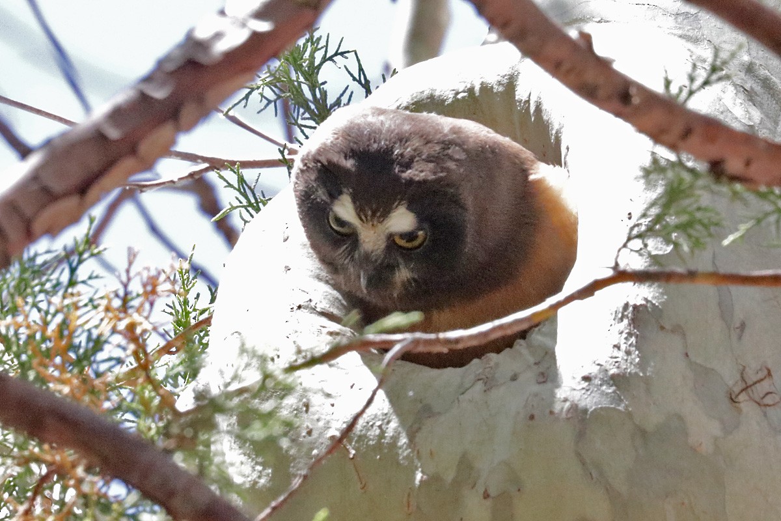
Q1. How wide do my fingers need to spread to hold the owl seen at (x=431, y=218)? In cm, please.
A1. around 9.9cm

